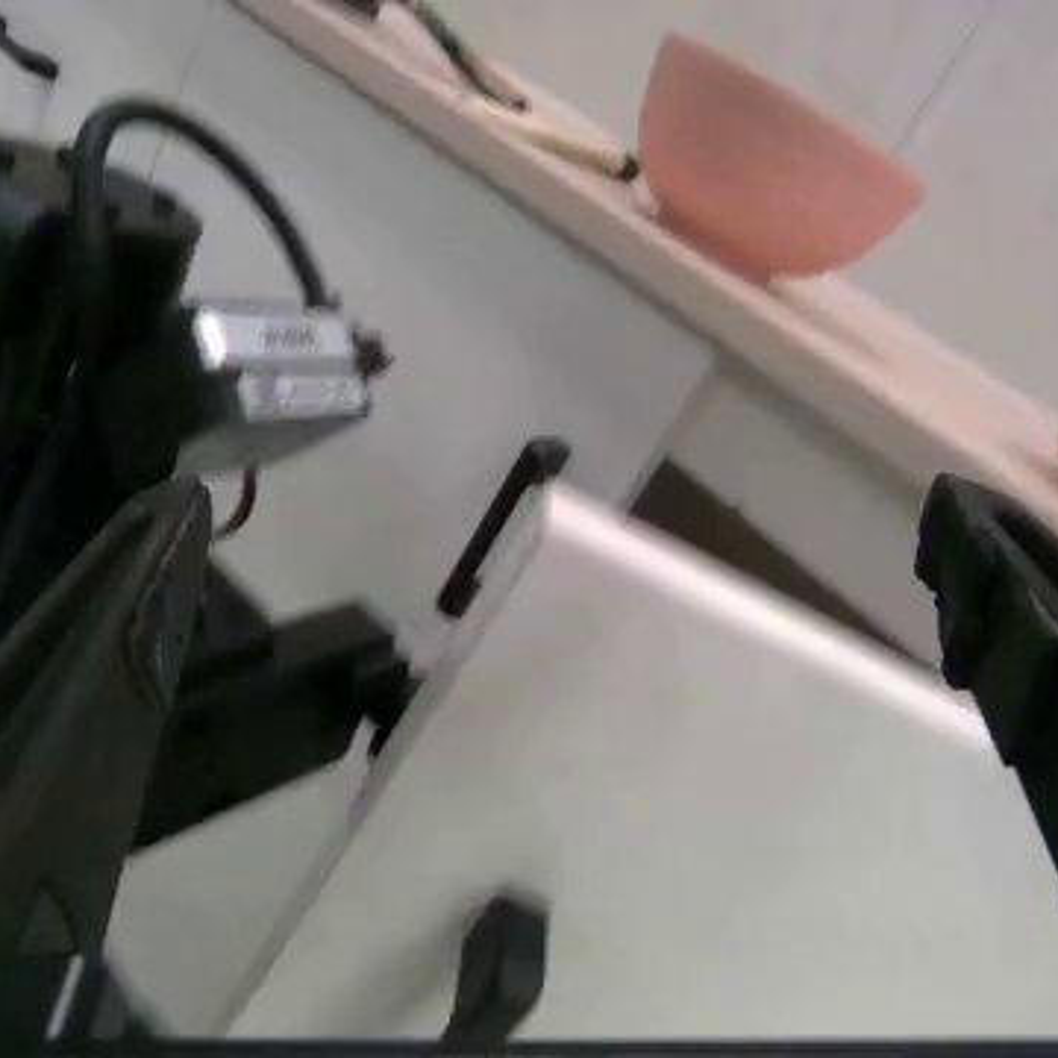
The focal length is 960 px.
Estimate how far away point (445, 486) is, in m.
0.473
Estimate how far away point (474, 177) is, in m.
0.440
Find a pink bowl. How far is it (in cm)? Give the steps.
Position in the image: (780, 189)
Opposite edges: (644, 109), (871, 245)
Size in pixels = sqrt((871 - 644)^2 + (245 - 109)^2) = 265 px
Physical size ≈ 12.1 cm
Depth = focal length * physical size / size in pixels = 960 * 12.1 / 265 = 43.8 cm
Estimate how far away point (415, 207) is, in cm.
46.5
